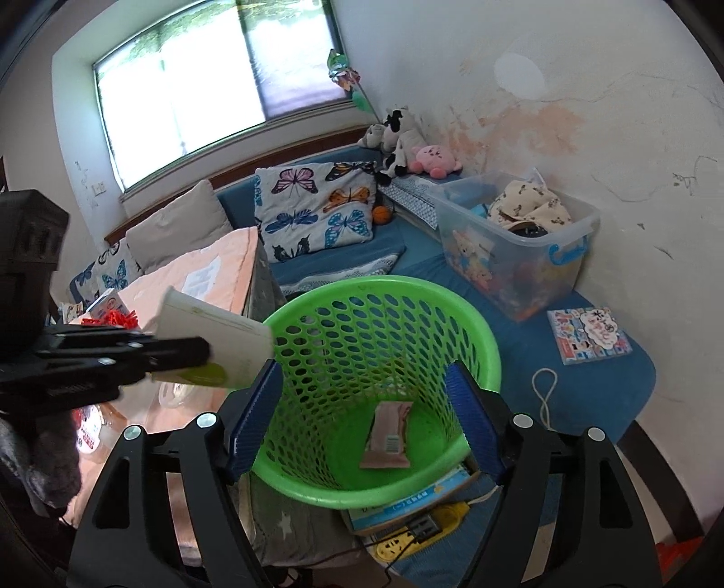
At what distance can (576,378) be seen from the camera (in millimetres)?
442

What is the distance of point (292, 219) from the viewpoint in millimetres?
1222

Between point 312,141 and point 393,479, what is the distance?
1694mm

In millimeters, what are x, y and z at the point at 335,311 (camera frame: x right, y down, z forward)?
(-38, 26, 371)

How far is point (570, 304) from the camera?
609 millimetres

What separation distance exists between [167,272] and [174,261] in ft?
0.172

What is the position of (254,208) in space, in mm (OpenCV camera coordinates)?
(-535, -406, 1250)

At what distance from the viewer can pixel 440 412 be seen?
1.288 feet

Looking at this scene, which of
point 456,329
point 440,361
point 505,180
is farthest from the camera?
point 505,180

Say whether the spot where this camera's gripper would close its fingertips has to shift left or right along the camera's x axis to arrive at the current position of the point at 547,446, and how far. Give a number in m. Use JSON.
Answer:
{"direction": "right", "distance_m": 0.051}

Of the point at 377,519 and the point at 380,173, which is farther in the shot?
the point at 380,173

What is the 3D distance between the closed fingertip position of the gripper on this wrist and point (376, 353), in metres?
0.291

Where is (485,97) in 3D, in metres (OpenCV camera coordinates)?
(0.403, -0.646, 0.696)

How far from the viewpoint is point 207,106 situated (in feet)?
4.965

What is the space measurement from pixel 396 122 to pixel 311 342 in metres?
1.133

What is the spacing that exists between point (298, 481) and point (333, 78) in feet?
5.408

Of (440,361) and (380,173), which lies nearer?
(440,361)

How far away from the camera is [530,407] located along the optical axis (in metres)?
0.435

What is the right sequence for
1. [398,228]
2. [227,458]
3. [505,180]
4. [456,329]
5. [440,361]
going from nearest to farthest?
1. [227,458]
2. [456,329]
3. [440,361]
4. [505,180]
5. [398,228]

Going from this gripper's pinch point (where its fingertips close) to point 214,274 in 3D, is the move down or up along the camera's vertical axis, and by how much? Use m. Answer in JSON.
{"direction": "up", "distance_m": 0.071}

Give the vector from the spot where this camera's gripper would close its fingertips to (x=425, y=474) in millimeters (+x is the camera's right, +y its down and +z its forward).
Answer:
(41, 89, 30)

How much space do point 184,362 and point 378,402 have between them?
0.382 metres

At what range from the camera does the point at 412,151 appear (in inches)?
44.09

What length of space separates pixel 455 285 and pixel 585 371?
0.443 meters

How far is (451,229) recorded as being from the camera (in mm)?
752

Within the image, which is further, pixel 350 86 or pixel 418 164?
pixel 350 86

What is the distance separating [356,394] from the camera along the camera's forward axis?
44.8 centimetres
